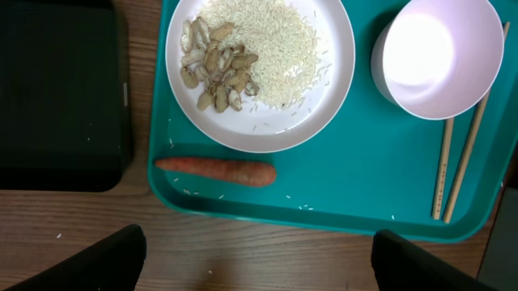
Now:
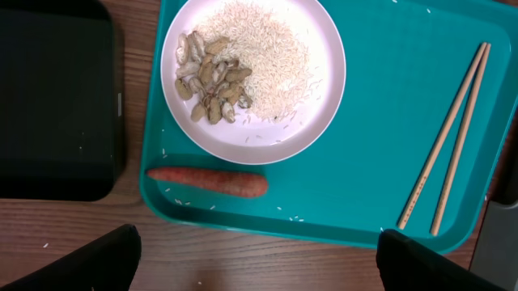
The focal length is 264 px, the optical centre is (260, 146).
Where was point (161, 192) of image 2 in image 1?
[169, 182]
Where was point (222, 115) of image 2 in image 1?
[228, 104]
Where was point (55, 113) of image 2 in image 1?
[62, 105]
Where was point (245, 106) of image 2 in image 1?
[252, 93]
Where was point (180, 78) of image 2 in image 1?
[186, 66]
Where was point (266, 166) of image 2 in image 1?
[274, 154]
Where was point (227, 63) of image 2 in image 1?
[232, 49]
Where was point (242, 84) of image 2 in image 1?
[248, 71]
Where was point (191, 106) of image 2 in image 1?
[197, 94]
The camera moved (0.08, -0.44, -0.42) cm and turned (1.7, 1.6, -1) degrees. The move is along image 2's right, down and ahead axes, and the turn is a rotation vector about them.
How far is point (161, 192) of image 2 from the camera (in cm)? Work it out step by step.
In image 1: (169, 182)
Lens distortion: small
With the camera's turn undone = (169, 182) rotated by (-1.7, -1.6, 1) degrees = (160, 189)
Parallax in y = 189 - 192 = -3 px, too small to triangulate
Depth ≈ 29.6 cm
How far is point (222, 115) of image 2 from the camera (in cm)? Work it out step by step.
In image 1: (228, 104)
Lens distortion: small
With the camera's turn undone = (228, 104) rotated by (-1.7, -1.6, 1) degrees = (221, 111)
Parallax in y = 111 - 115 = -4 px, too small to triangulate
Depth ≈ 28.0 cm
